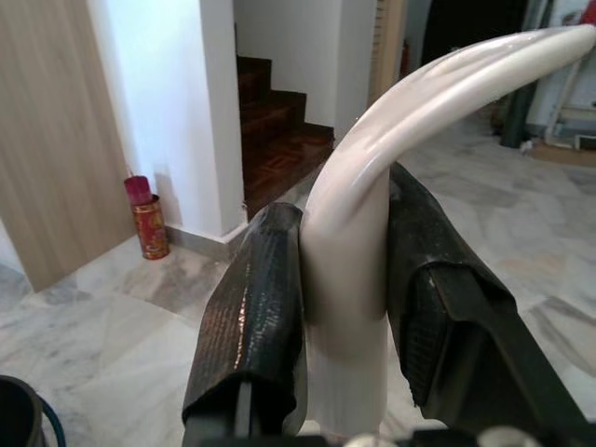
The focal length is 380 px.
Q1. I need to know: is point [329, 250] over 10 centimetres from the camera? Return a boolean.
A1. False

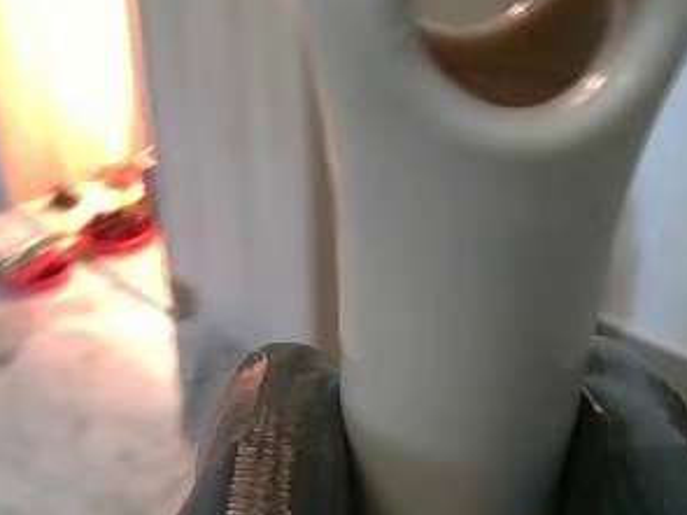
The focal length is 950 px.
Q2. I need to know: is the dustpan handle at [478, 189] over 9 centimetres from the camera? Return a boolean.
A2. False

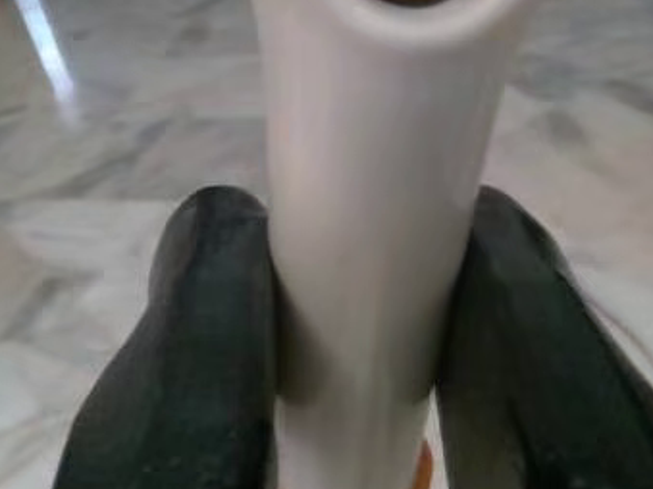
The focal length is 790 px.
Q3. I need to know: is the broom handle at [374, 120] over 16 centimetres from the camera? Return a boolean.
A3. False

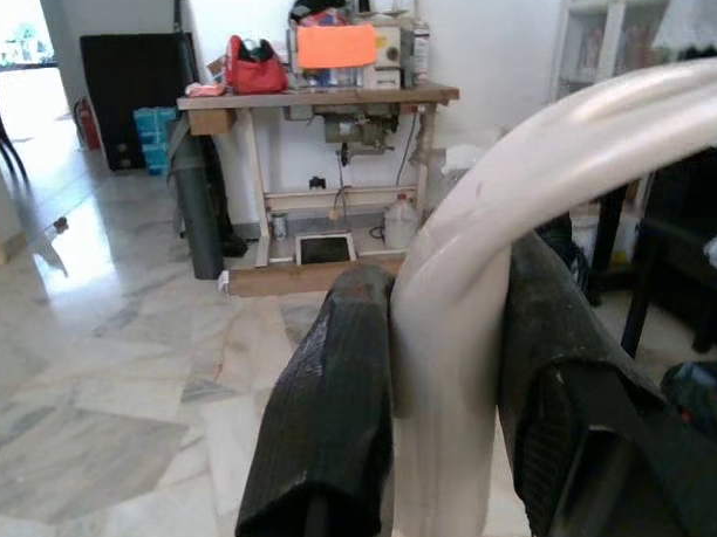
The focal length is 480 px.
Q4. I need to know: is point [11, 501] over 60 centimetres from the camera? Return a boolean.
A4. True

